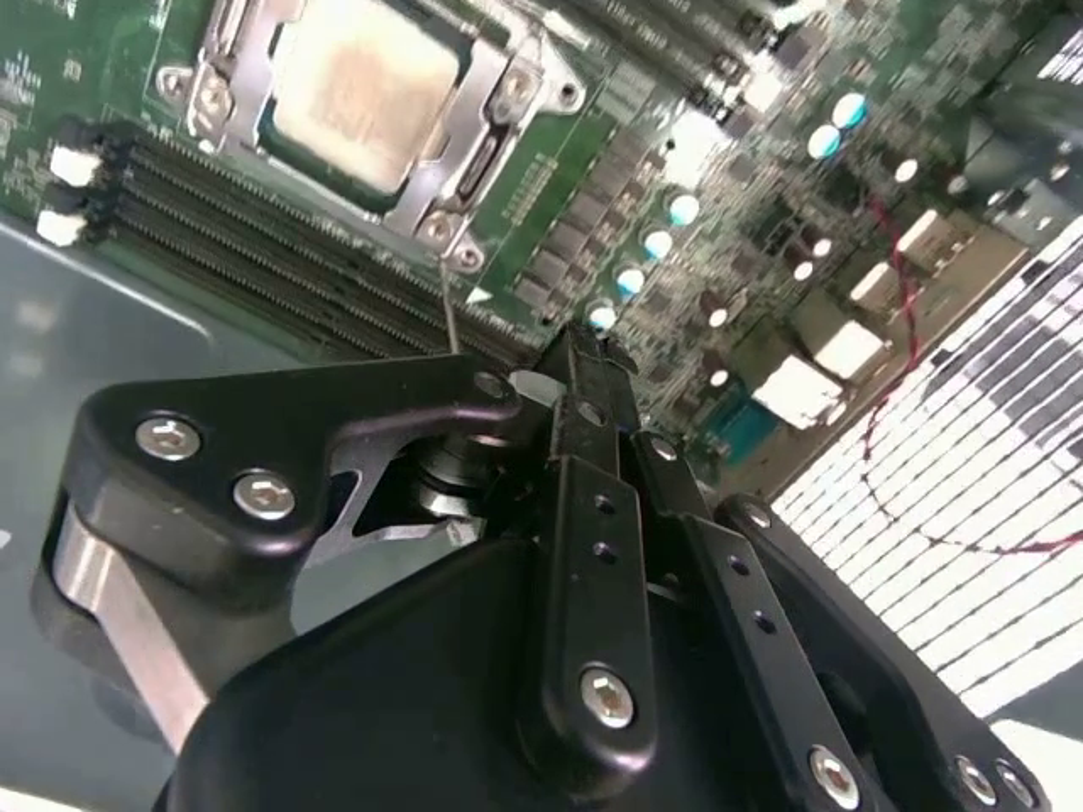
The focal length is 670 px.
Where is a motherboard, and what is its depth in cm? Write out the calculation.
Pixel: (698, 178)
Endpoints: (51, 242), (1033, 242)
Size in the image = 1033 - 51 = 982 px
Physical size ≈ 26.6 cm
Depth = focal length * physical size / size in the image = 670 * 26.6 / 982 = 18.1 cm
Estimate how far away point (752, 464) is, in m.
0.23
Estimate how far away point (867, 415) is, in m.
0.19
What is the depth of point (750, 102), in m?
0.17
